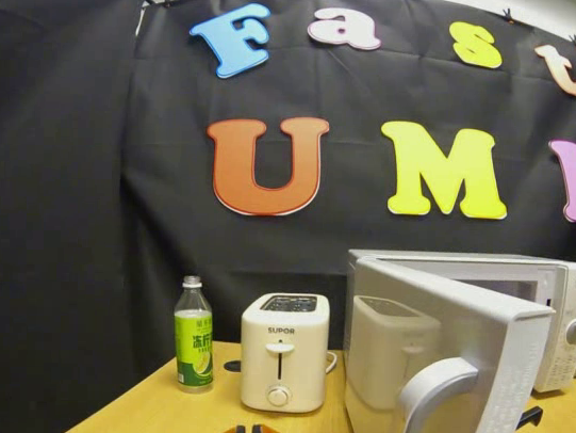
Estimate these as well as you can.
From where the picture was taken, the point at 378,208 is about 0.822 metres away.
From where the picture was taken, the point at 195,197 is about 0.814 metres away.
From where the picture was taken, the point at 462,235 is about 0.797 metres away.
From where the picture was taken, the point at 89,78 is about 0.699 metres away.
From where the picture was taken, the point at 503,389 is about 0.108 metres away.
